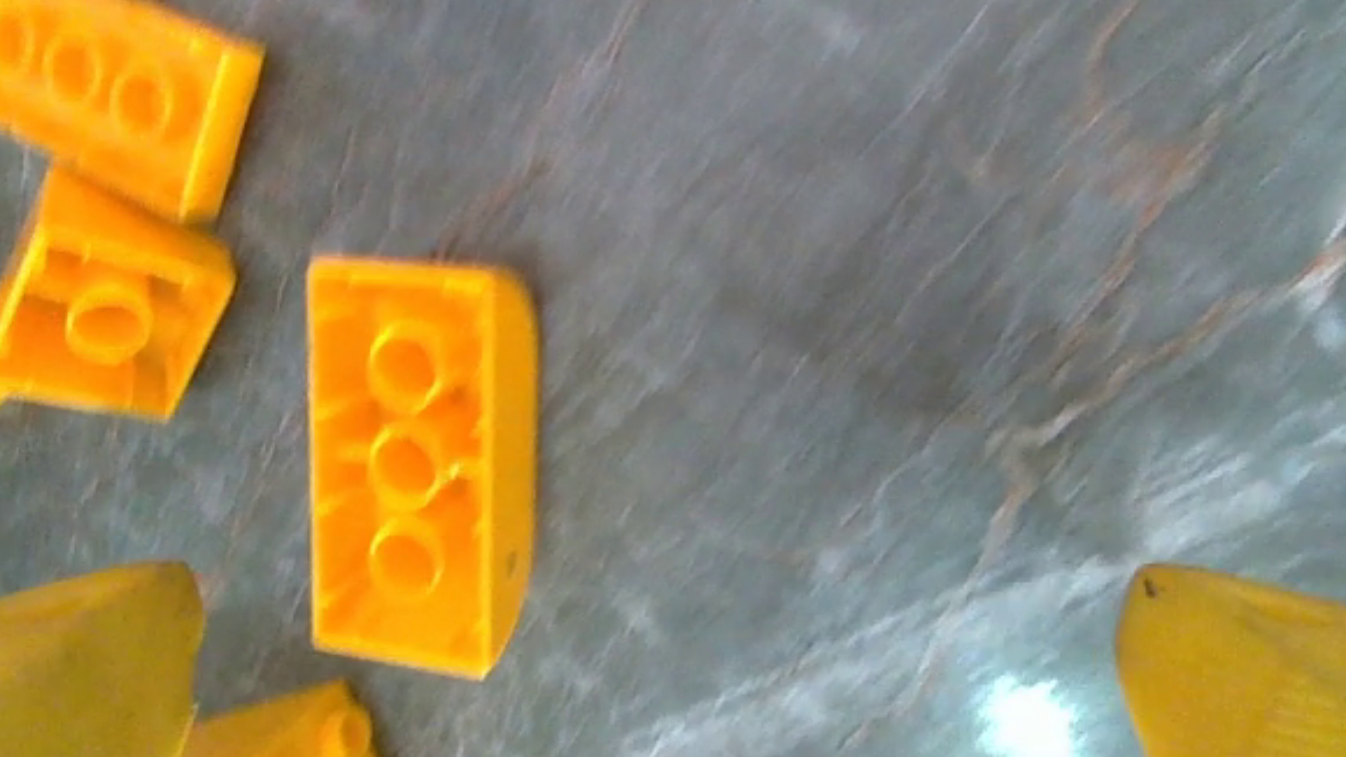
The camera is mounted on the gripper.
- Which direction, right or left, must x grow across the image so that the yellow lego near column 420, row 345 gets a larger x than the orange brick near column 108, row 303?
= right
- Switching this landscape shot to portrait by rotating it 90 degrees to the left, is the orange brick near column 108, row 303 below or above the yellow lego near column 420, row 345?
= below
